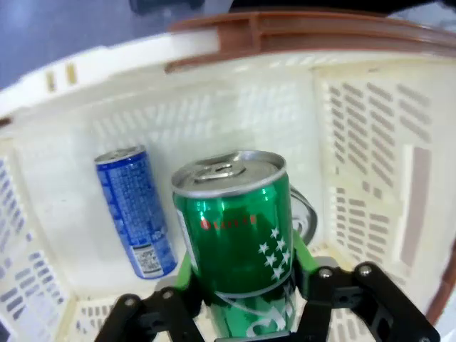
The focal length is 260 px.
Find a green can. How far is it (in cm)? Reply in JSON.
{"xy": [239, 246], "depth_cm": 9.9}
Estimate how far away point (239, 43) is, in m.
0.061
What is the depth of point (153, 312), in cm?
9.1
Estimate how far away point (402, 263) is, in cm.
18.2
